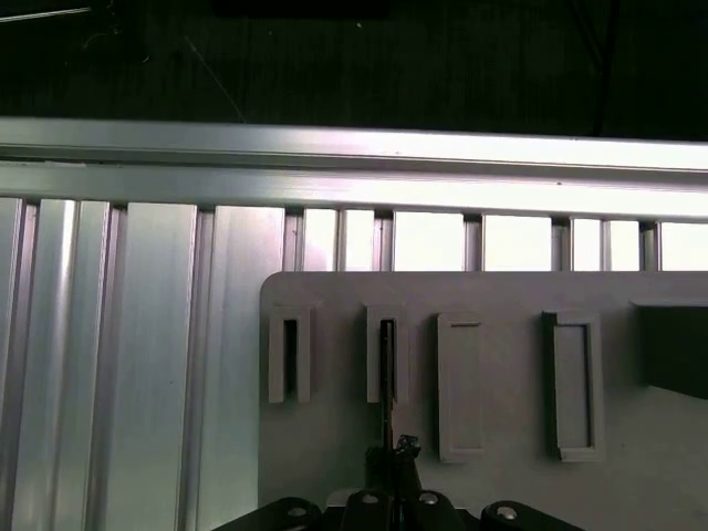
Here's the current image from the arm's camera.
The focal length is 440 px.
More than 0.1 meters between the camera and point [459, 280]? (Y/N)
Y.
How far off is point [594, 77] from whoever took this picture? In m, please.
Looks like 1.017 meters.
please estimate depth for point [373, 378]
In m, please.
Depth: 0.173 meters.
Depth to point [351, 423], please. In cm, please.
18.3 centimeters from the camera.
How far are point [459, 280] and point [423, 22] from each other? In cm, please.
roughly 104.1 centimeters
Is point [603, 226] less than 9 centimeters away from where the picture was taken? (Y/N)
N.
